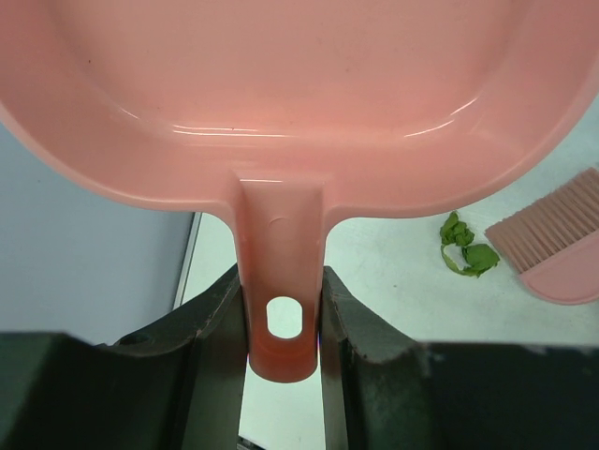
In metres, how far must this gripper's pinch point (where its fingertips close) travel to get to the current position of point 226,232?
0.396

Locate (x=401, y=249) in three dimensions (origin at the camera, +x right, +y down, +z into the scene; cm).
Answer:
(12.5, 2.5, 44.4)

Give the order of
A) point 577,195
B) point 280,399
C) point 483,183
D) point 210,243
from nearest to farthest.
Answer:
point 483,183 → point 577,195 → point 280,399 → point 210,243

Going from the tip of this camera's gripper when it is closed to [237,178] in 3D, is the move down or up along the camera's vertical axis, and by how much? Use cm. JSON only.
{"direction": "up", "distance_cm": 3.1}

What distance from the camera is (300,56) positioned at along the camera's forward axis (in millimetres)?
103

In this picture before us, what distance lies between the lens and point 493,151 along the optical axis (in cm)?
9.6

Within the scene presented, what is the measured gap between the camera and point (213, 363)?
78mm

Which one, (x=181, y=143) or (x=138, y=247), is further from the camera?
(x=138, y=247)

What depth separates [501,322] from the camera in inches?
15.88

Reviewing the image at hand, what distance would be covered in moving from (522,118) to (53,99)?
0.399 feet

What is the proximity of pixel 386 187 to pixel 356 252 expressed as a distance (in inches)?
14.51

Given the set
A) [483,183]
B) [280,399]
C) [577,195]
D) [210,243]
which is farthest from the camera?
[210,243]

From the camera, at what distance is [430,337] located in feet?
1.410

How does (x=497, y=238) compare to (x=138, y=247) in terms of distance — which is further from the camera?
(x=138, y=247)

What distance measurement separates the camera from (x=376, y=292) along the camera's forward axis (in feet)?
1.488

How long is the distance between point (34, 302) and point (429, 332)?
443 millimetres

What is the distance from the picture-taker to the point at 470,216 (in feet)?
1.369

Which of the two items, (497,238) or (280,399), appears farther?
(280,399)

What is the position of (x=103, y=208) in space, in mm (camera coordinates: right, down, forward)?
(-236, -25, 445)

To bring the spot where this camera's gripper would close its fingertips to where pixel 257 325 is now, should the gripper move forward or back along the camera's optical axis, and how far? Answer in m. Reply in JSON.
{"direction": "back", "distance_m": 0.022}

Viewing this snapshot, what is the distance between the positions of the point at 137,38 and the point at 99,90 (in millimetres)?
20

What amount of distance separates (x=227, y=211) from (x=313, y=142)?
0.037m

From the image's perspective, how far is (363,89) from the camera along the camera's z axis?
10.7cm

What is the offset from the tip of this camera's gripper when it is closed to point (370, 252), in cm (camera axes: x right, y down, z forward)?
(9.5, 1.2, 30.8)

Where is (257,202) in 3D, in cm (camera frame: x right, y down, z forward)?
(-1.1, -0.7, 10.4)

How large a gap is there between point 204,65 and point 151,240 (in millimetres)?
473

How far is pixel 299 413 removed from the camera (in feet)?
1.595
